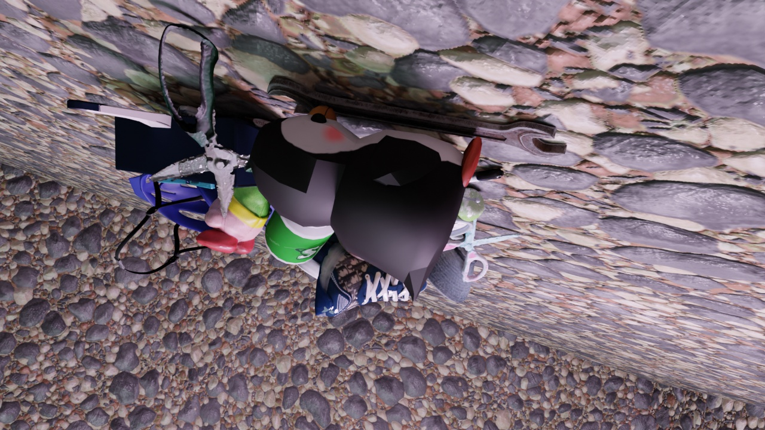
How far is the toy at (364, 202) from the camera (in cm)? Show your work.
Opposite edges: (253, 144), (456, 220)
Physical span parallel to the image plane: about 18.8 cm
Apparent span = sqrt((456 - 253)^2 + (220 - 144)^2) = 217 px
Focal length: about 550 px
Depth = focal length * physical span / apparent span = 550 * 18.8 / 217 = 47.6 cm
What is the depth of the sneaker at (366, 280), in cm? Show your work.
Opposite edges: (314, 296), (410, 295)
Physical span parallel to the image plane: about 14.6 cm
Apparent span = sqrt((410 - 314)^2 + (296 - 295)^2) = 96 px
Depth = focal length * physical span / apparent span = 550 * 14.6 / 96 = 83.6 cm
